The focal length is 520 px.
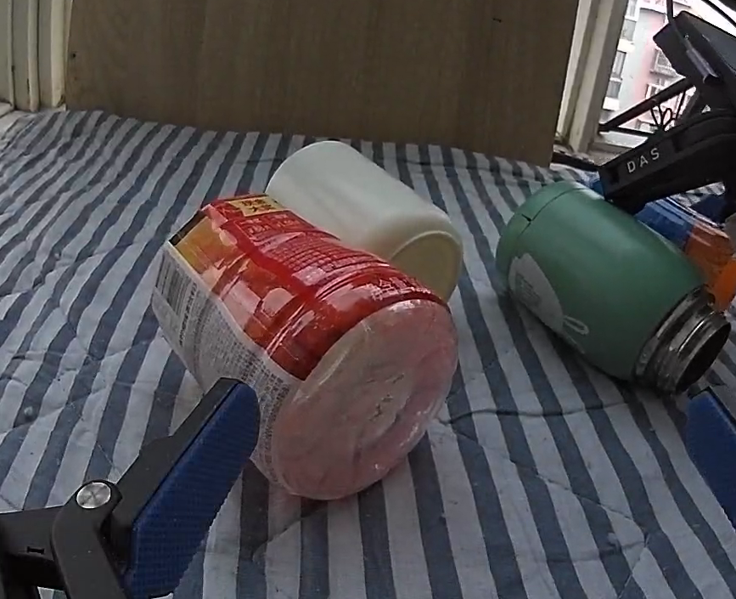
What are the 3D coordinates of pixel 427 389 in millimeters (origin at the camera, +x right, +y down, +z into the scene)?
(20, 32, 182)

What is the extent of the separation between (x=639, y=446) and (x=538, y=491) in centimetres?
5.5

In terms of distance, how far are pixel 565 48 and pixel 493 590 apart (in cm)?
49.3

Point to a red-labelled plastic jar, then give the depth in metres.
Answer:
(303,330), 0.142 metres

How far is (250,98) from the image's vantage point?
19.28 inches

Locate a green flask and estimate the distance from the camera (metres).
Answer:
(600, 283), 0.225 metres

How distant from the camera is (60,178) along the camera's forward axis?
367 mm

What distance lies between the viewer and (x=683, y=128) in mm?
209

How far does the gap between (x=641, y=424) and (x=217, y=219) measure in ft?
0.66

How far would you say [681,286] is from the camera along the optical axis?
8.11 inches

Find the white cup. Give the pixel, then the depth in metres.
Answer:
(371, 215), 0.231 metres

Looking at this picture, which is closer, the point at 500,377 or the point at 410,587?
the point at 410,587

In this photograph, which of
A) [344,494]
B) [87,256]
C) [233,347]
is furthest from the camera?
[87,256]

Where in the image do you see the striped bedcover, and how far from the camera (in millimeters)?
(541,567), 159 millimeters

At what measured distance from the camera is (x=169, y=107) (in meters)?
0.49

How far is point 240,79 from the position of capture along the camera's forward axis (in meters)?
0.48

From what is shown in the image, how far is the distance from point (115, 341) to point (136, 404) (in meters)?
0.04

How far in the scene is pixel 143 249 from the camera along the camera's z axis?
302 mm

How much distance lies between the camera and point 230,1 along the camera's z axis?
0.44 meters

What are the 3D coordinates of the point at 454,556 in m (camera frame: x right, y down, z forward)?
(0.026, 0.090, 0.164)
